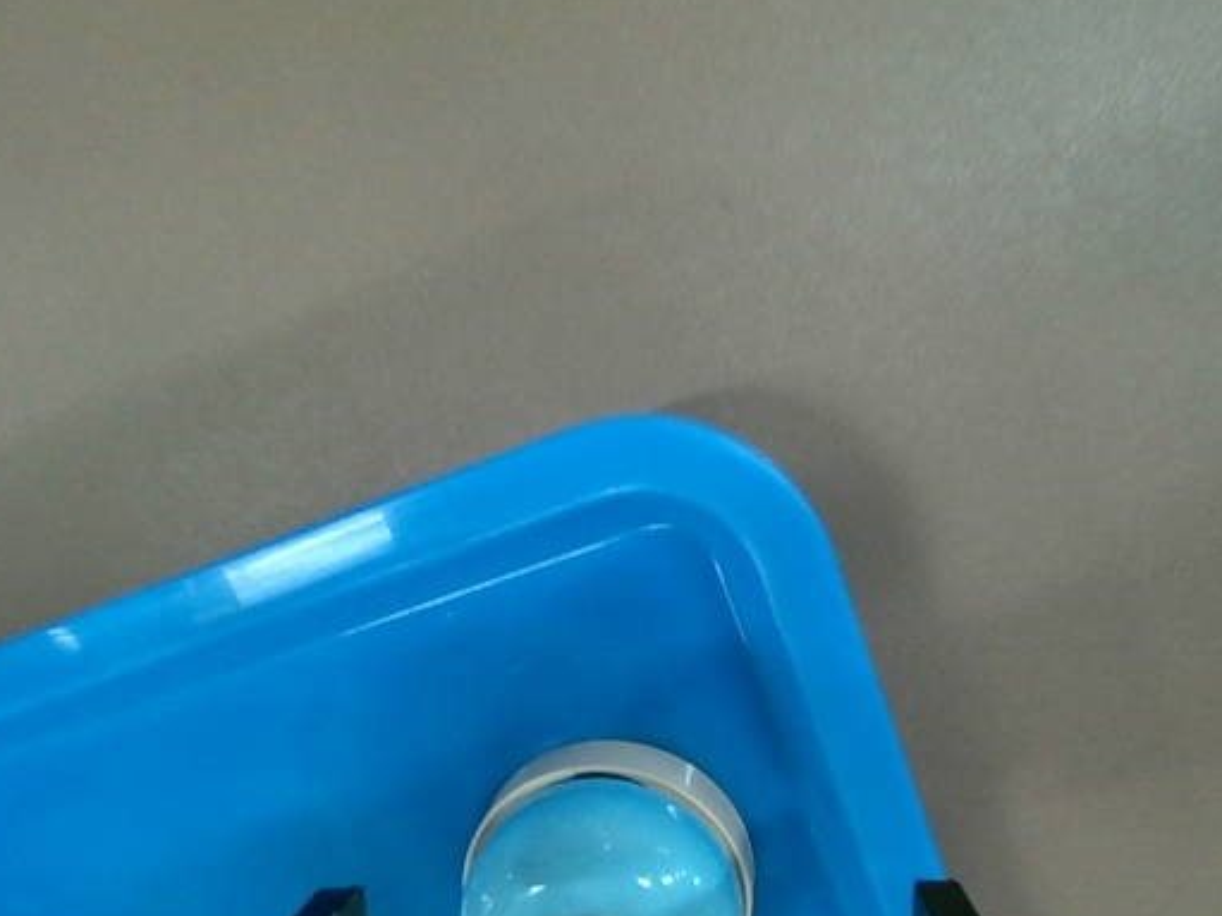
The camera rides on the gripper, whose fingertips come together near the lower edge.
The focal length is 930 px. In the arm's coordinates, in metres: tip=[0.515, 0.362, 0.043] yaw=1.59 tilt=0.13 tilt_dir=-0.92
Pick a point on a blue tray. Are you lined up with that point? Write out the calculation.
Blue tray: at (300, 716)
Spot straight below the gripper: (653, 857)
Error right in the picture ≈ -0.086 m
Error up in the picture ≈ 0.017 m
Picture right, in the arm's axes = (cos(yaw), sin(yaw)) = (cos(1.59), sin(1.59)) = (-0.019, 1.000)
Picture up, in the arm's axes = (-sin(yaw), cos(yaw)) = (-1.000, -0.019)
Move = error right × picture right + error up × picture up = -0.086 × (-0.019, 1.000) + 0.017 × (-1.000, -0.019) = (-0.015, -0.086) m
Goal = tip + move = (0.515, 0.362) + (-0.015, -0.086) = (0.500, 0.276) m
Length of the move = √((-0.015)² + (-0.086)²) = 0.087 m
Lined up (within 0.02 m)? 0.087 ≥ 0.02, so no
